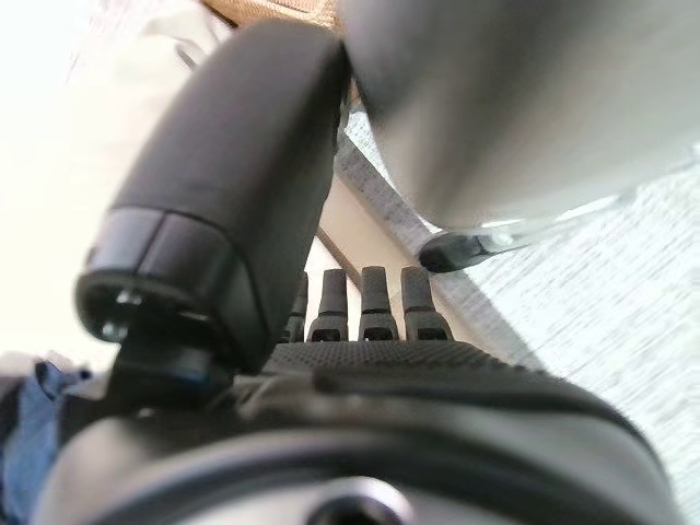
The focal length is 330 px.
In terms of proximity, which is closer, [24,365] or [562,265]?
[24,365]

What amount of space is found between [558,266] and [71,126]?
72.6 cm

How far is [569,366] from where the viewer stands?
1.782ft

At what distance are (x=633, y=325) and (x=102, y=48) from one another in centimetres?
89.9

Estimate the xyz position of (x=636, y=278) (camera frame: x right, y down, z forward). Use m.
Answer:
(0.474, 0.027, 0.497)

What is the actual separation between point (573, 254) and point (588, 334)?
0.427ft

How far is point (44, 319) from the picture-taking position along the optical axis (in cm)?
37.0

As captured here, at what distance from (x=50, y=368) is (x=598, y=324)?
2.441 ft

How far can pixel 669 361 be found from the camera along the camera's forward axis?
0.492m

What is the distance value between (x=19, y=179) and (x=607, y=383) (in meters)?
0.896

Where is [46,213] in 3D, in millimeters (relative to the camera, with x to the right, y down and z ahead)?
(-326, -55, 391)

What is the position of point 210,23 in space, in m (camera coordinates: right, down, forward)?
(-0.187, -0.395, 0.552)

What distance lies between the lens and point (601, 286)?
515mm

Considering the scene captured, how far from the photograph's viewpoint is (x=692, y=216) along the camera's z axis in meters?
0.464

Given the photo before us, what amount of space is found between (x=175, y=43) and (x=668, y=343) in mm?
865

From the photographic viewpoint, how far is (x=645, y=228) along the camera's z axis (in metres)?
0.487

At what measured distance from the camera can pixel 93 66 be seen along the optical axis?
44.3 centimetres

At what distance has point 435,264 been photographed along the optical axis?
1.992ft

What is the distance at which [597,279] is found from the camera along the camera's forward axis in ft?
1.694

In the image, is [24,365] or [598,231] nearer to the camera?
[24,365]
